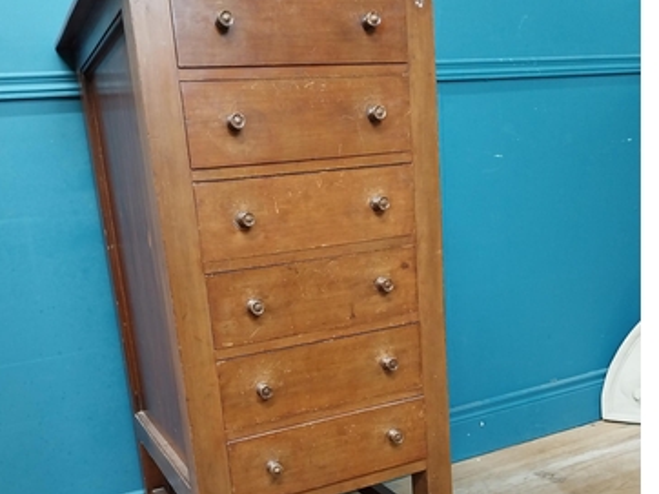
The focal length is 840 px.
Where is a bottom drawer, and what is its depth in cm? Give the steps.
Pixel: (326, 452)
Edge pixels: (232, 478), (423, 425)
Size in pixels = √((423 - 232)² + (478 - 425)²) = 198 px
Real size ≈ 34.0 cm
Distance from the camera = focal length · real size / size in pixels = 840 · 34.0 / 198 = 144.2 cm
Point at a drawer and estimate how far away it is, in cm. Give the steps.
Pixel: (286, 20)
Edge pixels: (173, 19), (405, 22)
Size in pixels = √((405 - 173)² + (22 - 19)²) = 232 px
Real size ≈ 35.2 cm
Distance from the camera = focal length · real size / size in pixels = 840 · 35.2 / 232 = 127.4 cm
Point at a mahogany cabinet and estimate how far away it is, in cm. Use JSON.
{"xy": [270, 243], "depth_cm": 132.7}
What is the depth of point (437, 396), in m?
1.509
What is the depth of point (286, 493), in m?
1.421
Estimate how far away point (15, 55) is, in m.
1.636
